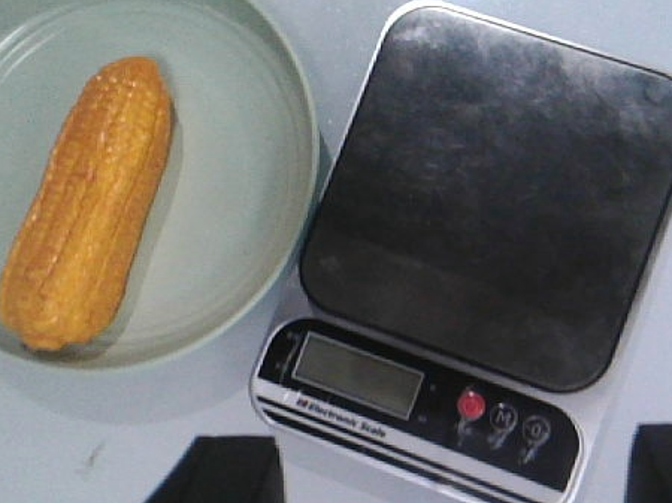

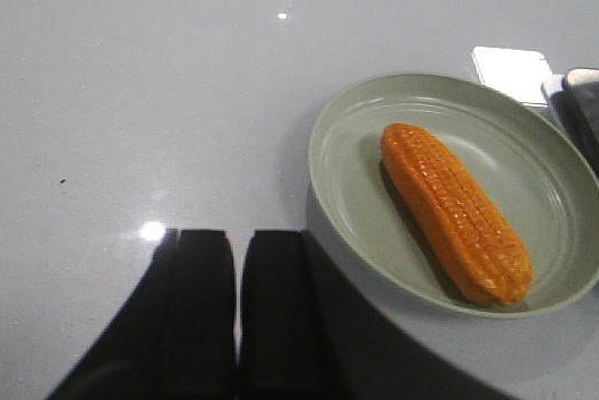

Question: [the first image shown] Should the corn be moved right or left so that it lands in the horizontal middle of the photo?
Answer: right

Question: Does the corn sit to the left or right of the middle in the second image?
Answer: right

